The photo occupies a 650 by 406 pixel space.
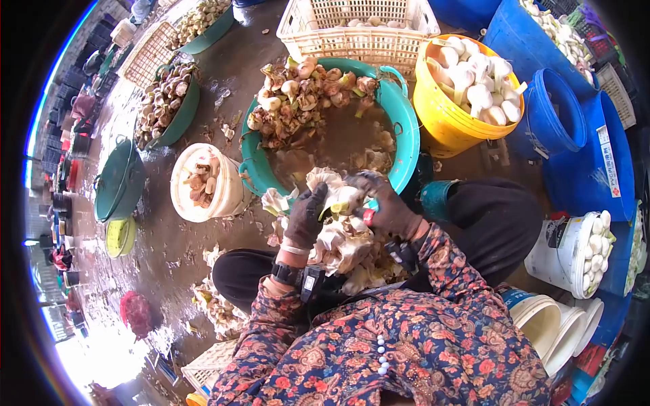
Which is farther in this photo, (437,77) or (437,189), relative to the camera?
(437,189)

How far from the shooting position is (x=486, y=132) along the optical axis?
364mm

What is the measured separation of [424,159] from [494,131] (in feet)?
1.003

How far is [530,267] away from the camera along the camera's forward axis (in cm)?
58.1

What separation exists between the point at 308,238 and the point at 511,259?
0.401 meters

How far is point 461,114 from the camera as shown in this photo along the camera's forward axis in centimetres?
35.9

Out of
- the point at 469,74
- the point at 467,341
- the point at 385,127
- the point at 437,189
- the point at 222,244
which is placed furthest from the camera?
the point at 222,244

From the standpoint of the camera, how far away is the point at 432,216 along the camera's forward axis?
0.541m

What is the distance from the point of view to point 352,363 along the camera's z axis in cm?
16.8

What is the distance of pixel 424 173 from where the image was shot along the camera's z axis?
0.652 meters

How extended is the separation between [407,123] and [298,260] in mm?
486

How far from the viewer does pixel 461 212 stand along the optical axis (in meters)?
0.418

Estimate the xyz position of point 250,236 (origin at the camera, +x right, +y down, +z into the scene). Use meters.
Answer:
(-0.365, 0.123, 0.764)

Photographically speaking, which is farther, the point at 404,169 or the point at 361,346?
the point at 404,169

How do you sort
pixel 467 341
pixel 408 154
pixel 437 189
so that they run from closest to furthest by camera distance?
pixel 467 341, pixel 437 189, pixel 408 154

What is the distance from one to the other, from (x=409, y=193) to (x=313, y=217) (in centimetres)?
37.6

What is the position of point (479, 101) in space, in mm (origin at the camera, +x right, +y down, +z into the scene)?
(291, -221, 333)

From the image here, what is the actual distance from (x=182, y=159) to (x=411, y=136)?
2.503 feet

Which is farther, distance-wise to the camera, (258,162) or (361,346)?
(258,162)

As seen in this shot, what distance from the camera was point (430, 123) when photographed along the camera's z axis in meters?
0.500

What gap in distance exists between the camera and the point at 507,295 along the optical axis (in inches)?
17.78

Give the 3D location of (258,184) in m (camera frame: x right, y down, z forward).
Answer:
(-0.245, -0.063, 0.573)

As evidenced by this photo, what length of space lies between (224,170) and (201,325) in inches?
35.52
